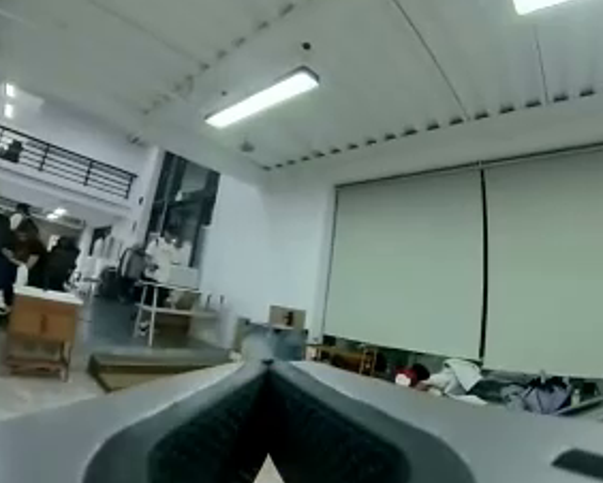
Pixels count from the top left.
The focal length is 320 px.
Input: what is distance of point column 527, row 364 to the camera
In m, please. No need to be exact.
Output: 2.5 metres
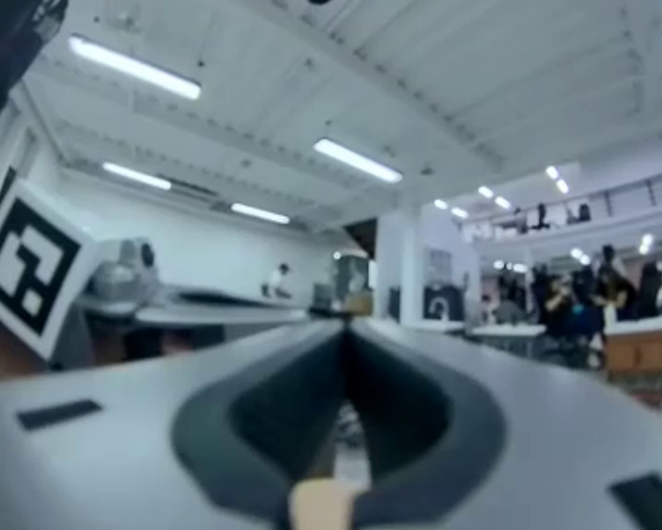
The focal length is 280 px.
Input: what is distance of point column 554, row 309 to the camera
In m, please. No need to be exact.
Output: 2.9 metres
